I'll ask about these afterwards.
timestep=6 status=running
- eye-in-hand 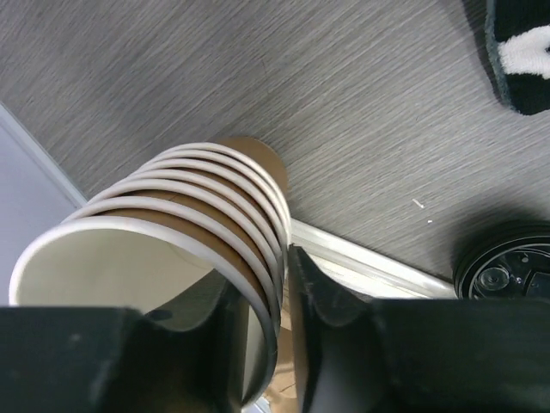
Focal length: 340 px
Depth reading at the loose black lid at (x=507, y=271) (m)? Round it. 0.23
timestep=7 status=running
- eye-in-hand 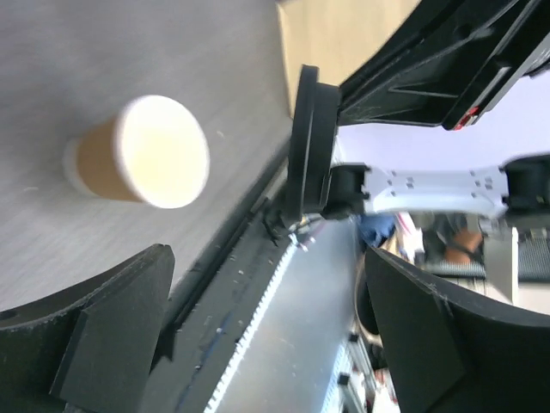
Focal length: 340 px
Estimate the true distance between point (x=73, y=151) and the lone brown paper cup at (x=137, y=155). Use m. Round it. 0.09
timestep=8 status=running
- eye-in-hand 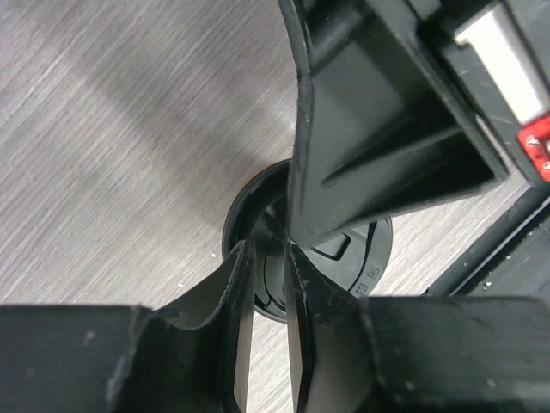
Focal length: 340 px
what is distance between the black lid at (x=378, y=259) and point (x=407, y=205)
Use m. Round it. 0.07
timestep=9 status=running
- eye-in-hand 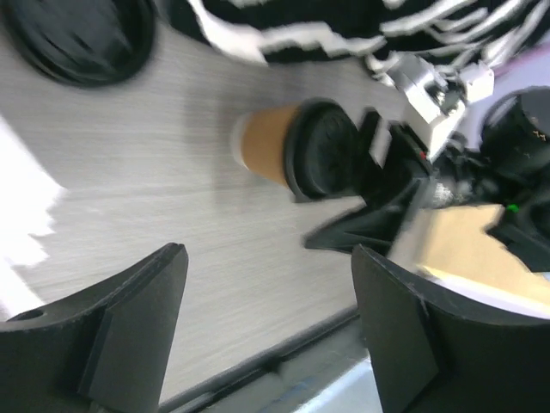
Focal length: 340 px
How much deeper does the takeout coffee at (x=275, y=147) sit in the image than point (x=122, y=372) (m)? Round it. 0.20
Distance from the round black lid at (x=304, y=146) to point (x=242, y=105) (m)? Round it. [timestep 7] 0.39
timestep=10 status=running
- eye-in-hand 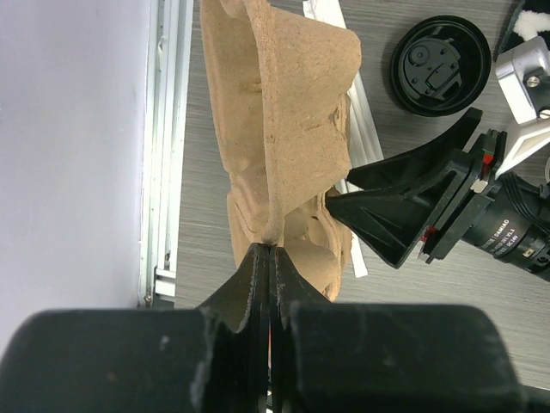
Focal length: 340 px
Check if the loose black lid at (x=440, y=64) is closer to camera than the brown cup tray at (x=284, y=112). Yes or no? No.
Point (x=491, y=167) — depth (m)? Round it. 0.21
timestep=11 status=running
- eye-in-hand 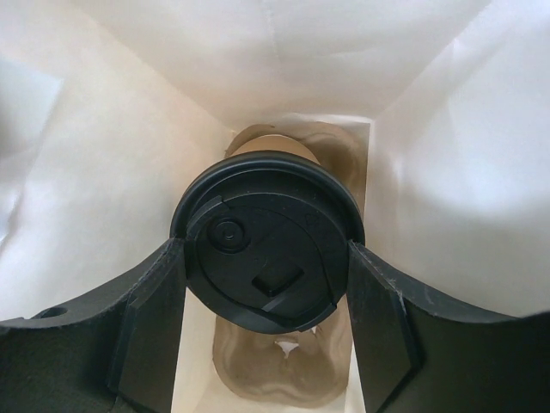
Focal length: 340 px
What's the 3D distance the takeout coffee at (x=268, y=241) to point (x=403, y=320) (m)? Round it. 0.07
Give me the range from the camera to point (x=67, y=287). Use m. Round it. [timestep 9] 0.26
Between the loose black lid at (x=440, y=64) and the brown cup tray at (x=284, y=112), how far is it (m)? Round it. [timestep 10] 0.28
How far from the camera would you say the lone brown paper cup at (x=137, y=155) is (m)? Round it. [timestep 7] 0.24
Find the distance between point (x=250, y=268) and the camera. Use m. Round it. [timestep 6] 0.11
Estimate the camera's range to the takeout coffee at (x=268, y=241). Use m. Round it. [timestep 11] 0.14
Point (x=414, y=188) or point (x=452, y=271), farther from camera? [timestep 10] point (x=452, y=271)
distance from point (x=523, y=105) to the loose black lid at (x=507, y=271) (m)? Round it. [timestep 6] 0.11
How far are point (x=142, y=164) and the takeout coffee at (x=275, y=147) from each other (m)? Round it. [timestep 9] 0.11
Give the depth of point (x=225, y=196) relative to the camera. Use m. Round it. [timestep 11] 0.13
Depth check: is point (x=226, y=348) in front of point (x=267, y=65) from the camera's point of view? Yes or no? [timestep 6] Yes.
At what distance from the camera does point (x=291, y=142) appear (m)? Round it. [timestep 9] 0.27
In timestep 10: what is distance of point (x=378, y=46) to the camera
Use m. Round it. 0.35
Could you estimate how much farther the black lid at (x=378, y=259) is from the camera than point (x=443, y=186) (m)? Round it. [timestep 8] 0.07
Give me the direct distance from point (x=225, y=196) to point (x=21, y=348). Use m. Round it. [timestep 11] 0.09
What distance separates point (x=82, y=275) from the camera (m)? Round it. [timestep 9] 0.27
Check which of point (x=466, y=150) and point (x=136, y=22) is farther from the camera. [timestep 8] point (x=136, y=22)
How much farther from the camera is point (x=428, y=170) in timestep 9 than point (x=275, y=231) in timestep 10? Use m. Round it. 0.12
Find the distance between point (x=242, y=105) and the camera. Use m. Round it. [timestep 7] 0.52
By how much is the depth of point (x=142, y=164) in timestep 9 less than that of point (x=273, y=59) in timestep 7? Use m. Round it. 0.33
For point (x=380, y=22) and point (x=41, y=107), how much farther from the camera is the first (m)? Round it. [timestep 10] 0.05
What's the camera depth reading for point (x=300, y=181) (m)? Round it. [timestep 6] 0.26
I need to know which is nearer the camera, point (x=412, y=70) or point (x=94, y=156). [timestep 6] point (x=412, y=70)
